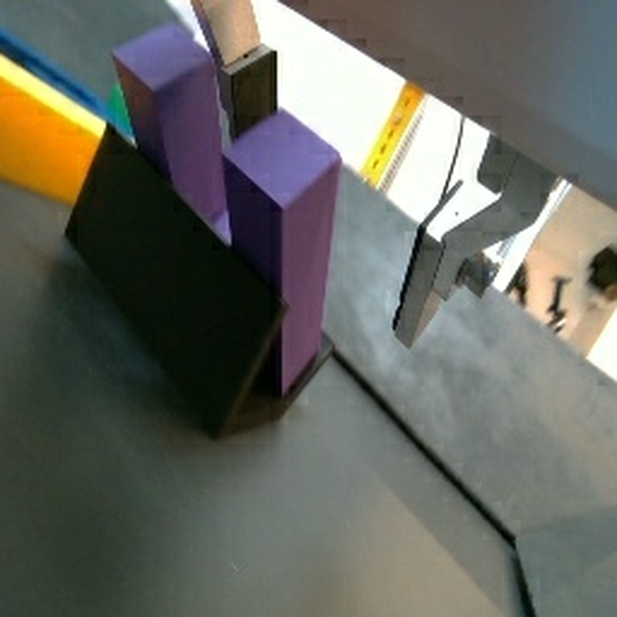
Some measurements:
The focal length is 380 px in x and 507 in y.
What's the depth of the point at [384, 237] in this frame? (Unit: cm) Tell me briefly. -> The point at [384, 237] is at a depth of 45.3cm.
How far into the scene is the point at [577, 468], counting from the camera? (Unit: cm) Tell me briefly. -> The camera is separated from the point at [577, 468] by 33.5cm.
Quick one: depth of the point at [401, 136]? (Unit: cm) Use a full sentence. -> The distance between the lens and the point at [401, 136] is 56.8cm.
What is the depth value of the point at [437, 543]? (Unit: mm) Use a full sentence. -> The range from the camera to the point at [437, 543] is 214mm.
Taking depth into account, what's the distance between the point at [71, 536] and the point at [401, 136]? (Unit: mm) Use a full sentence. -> The distance separating the point at [71, 536] and the point at [401, 136] is roughly 575mm.
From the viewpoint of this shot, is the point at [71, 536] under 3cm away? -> No.
